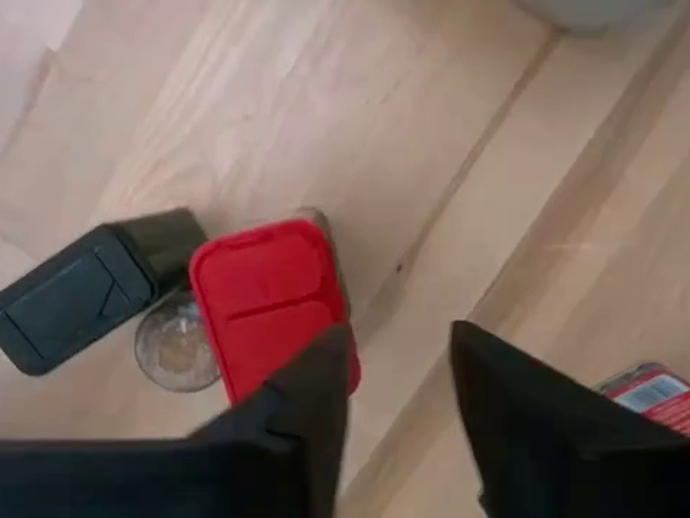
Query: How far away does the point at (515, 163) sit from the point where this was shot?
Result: 22.9 cm.
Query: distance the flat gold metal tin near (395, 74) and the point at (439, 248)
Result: Not in the image.
